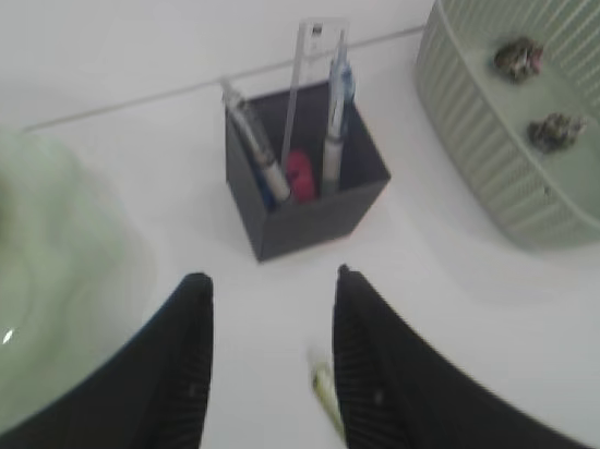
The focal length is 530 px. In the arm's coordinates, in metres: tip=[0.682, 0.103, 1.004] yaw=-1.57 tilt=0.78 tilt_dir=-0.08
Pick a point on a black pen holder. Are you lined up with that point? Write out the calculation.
Black pen holder: pixel (282, 230)
Where the gripper would land if lowered straight down: (237, 368)
Offset right in the picture ≈ 0.021 m
Offset up in the picture ≈ 0.071 m
Picture right, in the arm's axes = (cos(yaw), sin(yaw)) = (cos(-1.57), sin(-1.57)) = (0.001, -1.000)
Picture up, in the arm's axes = (-sin(yaw), cos(yaw)) = (1.000, 0.001)
Move = offset right × picture right + offset up × picture up = 0.021 × (0.001, -1.000) + 0.071 × (1.000, 0.001) = (0.071, -0.021) m
Goal = tip + move = (0.682, 0.103) + (0.071, -0.021) = (0.753, 0.082) m
Length of the move = √(0.071² + (-0.021)²) = 0.074 m
Lined up (within 0.02 m)? 0.074 ≥ 0.02, so no
